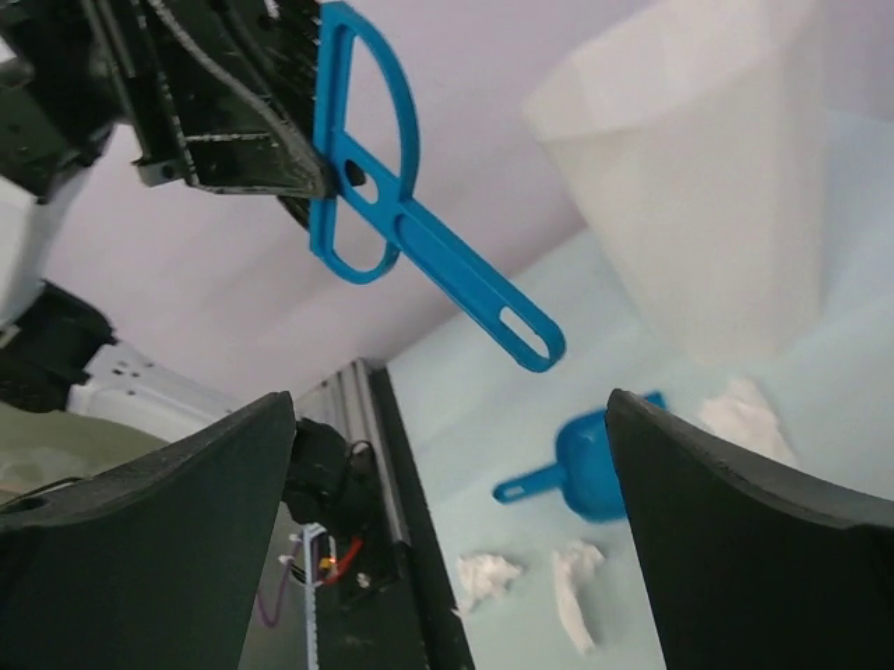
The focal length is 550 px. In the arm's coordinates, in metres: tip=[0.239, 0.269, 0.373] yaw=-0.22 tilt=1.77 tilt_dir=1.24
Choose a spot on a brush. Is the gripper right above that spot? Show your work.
Brush: pixel (405, 224)
Spot straight below the gripper: below the picture
Offset right in the picture ≈ -0.006 m
Offset up in the picture ≈ 0.074 m
Picture right, in the arm's axes = (cos(yaw), sin(yaw)) = (cos(-0.22), sin(-0.22)) = (0.976, -0.218)
Picture up, in the arm's axes = (-sin(yaw), cos(yaw)) = (0.218, 0.976)
Move = offset right · picture right + offset up · picture up = -0.006 · (0.976, -0.218) + 0.074 · (0.218, 0.976) = (0.010, 0.074) m
New position = tip + move = (0.239, 0.269) + (0.010, 0.074) = (0.249, 0.343) m
Distance to move = √(0.010² + 0.074²) = 0.075 m
Lined up (within 0.02 m)? 0.075 ≥ 0.02, so no
